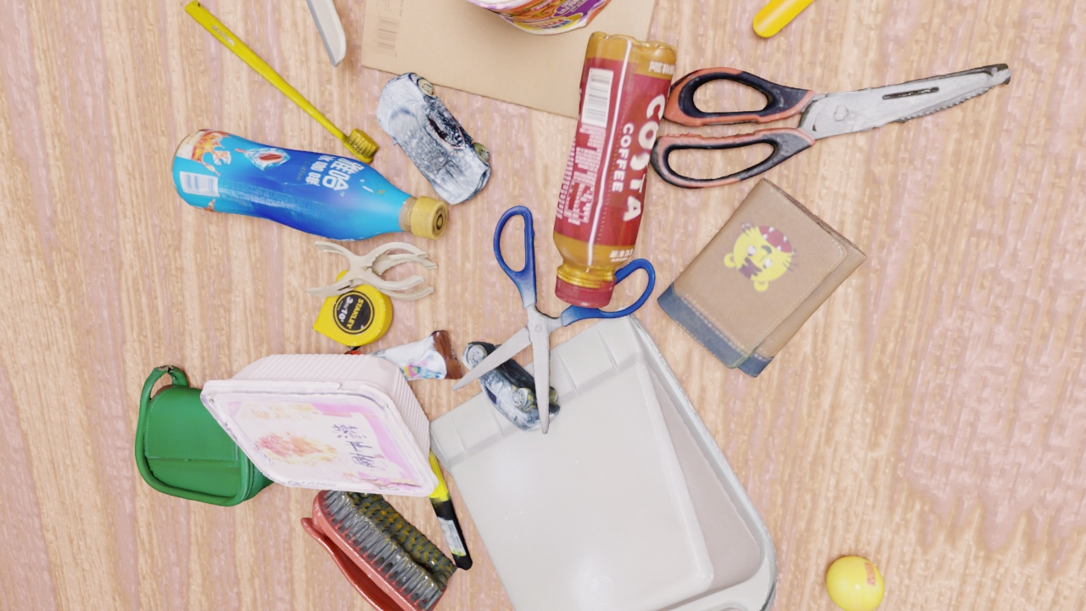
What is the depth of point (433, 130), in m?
0.557
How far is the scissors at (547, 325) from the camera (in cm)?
56.8
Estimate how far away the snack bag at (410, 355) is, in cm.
64.8
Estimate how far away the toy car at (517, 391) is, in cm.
59.9
